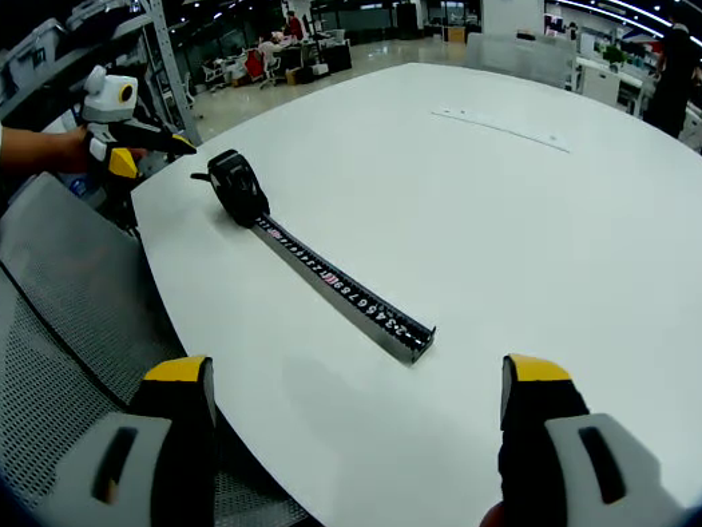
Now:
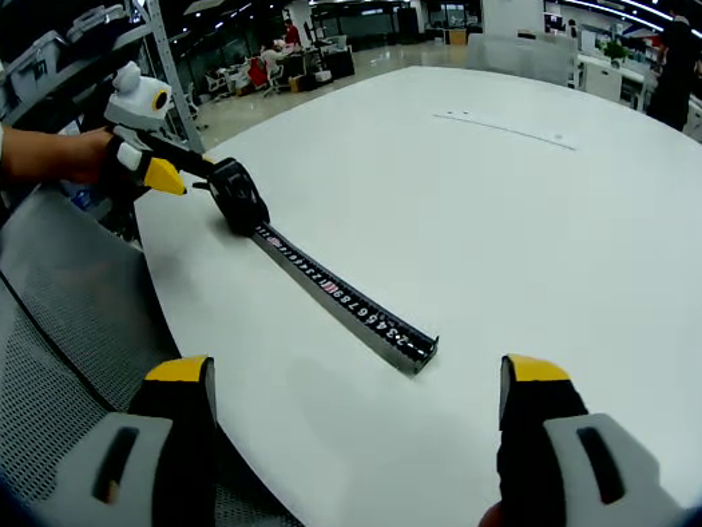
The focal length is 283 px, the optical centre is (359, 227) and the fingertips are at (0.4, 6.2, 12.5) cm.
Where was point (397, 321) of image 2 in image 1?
[396, 312]
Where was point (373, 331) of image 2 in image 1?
[373, 321]
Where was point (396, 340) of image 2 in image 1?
[395, 330]
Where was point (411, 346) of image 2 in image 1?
[409, 336]
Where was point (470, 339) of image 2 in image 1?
[469, 334]
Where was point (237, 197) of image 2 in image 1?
[238, 188]
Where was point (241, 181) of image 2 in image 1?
[243, 173]
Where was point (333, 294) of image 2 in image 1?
[334, 286]
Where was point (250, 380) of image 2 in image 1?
[251, 369]
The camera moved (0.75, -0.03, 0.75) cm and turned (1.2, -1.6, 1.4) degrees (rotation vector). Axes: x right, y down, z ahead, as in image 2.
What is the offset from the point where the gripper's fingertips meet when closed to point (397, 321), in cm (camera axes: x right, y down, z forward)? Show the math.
Same point in image 1: (396, 312)
Lens distortion: too large to triangulate
Depth by eye ≈ 19.8 cm
Right of the camera ≈ 2.8 cm
Down from the camera ≈ 6.9 cm
Offset = (right, down, depth) - fingertips = (2.8, 6.9, 19.8) - (0.4, 6.2, 12.5) = (2.4, 0.7, 7.3) cm
Would closing now pinch that exact spot? no
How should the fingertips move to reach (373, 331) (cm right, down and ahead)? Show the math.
Same point in image 1: (373, 321)
Lens distortion: small
Without the rotation = (373, 321) rotated by (-1.2, 1.6, -1.4) degrees = (383, 327)
Disparity in x = 383 - 373 = 10 px
Pixels from centre = 383 - 359 = 24 px
Depth = (focal length × move right - pixels from centre × move ahead) / disparity = (283 × 0.75 - 24 × 0.75) / 10 = (212.25 - 18) / 10 = 194.25 / 10 = 19.4 cm
Right of the camera ≈ 1.0 cm
Down from the camera ≈ 7.4 cm
Offset = (right, down, depth) - fingertips = (1.0, 7.4, 19.4) - (0.4, 6.2, 12.5) = (0.6, 1.2, 6.9) cm
Would closing now pinch that exact spot? no
